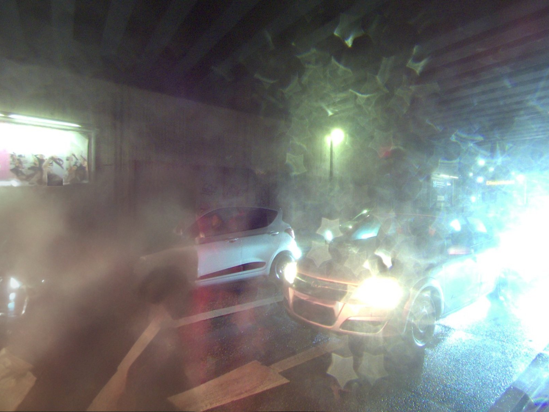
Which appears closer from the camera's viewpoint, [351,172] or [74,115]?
[74,115]

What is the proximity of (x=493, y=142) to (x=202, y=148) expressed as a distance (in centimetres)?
1898

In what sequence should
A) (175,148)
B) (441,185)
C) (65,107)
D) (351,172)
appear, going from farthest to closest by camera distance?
1. (441,185)
2. (351,172)
3. (175,148)
4. (65,107)

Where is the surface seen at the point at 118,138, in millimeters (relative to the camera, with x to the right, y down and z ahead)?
(-4672, -1960, 10449)

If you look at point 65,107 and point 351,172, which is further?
point 351,172

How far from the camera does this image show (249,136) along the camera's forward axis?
13426 mm

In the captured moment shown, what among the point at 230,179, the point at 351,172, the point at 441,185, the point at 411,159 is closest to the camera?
the point at 230,179

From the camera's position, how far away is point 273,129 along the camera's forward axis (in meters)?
14.2

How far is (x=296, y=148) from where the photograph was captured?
1504 cm

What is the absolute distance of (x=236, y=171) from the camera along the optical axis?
13093 mm

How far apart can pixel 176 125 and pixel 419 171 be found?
657 inches

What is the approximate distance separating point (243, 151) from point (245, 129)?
2.64 ft

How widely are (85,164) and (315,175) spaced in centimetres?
942

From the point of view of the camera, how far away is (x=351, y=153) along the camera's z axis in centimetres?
1754

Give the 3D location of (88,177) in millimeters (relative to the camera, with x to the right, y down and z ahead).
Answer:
(-5202, -765, 9816)

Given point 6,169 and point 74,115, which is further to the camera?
point 74,115

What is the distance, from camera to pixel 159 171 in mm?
11218

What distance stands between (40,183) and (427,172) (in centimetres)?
2155

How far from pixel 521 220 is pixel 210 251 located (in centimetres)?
767

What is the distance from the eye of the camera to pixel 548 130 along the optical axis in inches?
676

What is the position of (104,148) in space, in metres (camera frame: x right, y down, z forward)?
(-4.94, -1.61, 10.20)

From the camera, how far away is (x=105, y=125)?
33.4 ft

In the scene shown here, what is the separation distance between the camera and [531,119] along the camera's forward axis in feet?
49.6
